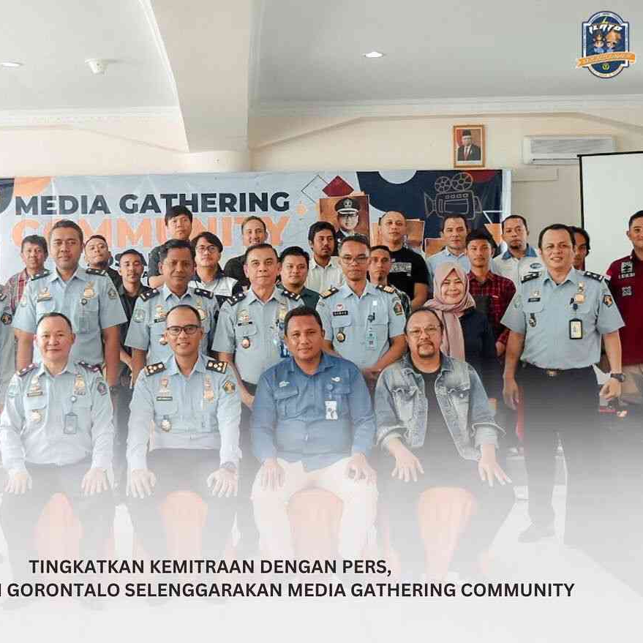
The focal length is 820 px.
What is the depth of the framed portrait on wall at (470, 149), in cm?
513.3
